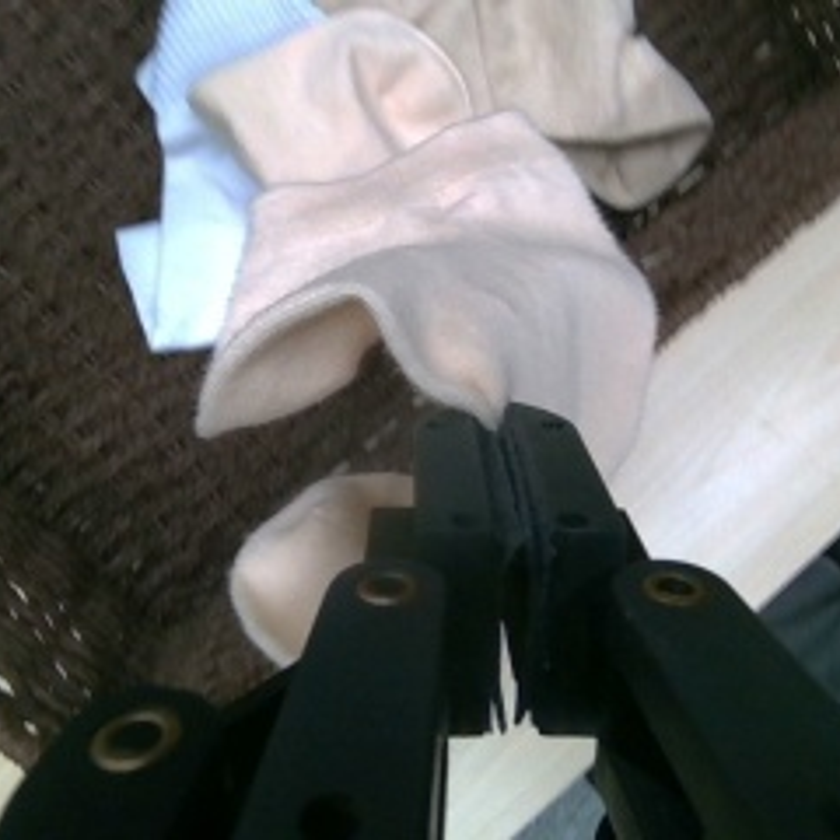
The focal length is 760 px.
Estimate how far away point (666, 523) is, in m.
0.356
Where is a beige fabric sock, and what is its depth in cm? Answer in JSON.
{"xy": [320, 106], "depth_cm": 26.2}
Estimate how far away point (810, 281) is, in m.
0.353
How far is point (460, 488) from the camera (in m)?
0.089
